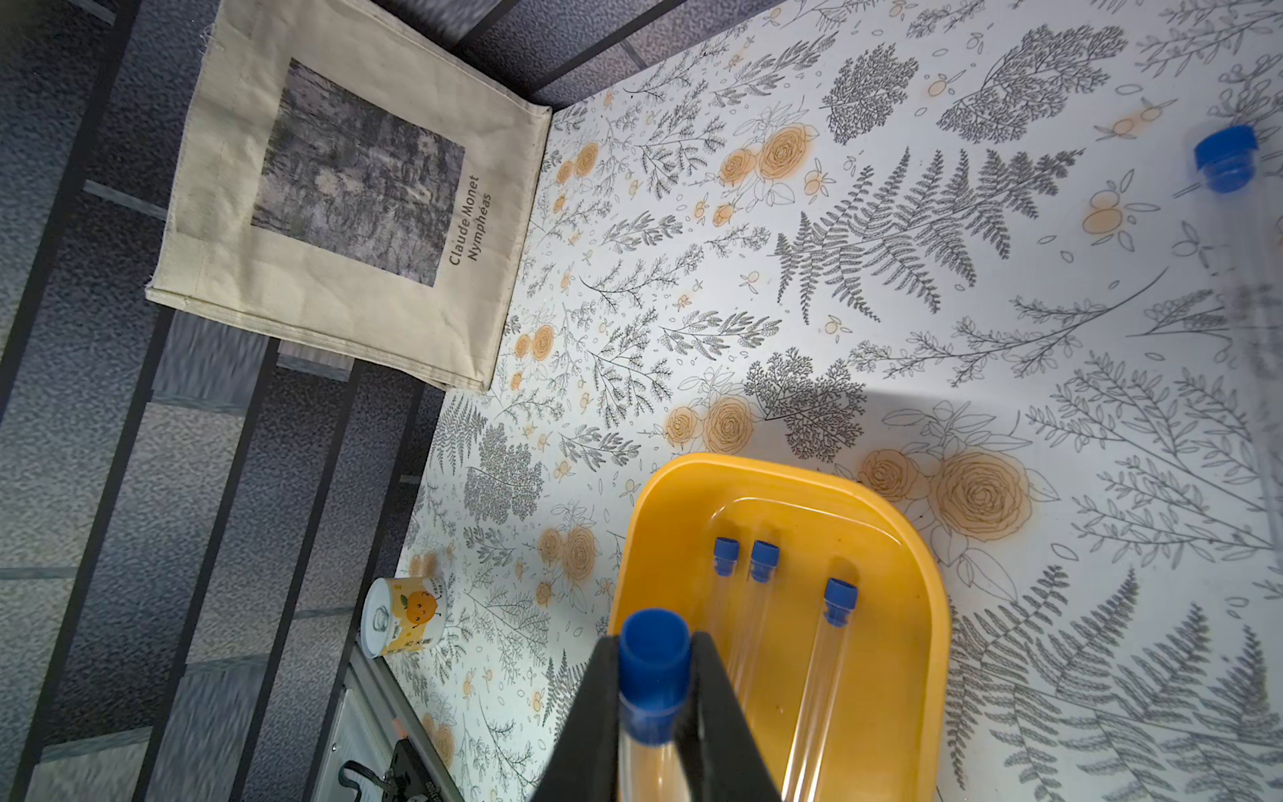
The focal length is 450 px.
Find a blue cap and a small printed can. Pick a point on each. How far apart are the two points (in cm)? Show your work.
Blue cap: at (657, 633), depth ≈ 8.7 cm
Small printed can: at (403, 616), depth ≈ 47.4 cm
Difference across the image ≈ 31.0 cm
Depth difference = 47.4 - 8.7 = 38.7 cm
Total distance = sqrt(difference across the image^2 + depth difference^2) = sqrt(31.0^2 + 38.7^2) = 49.6 cm
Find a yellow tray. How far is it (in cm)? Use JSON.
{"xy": [839, 532], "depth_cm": 25.0}
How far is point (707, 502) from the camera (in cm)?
28.8
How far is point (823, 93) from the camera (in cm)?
32.3
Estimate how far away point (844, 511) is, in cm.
24.7
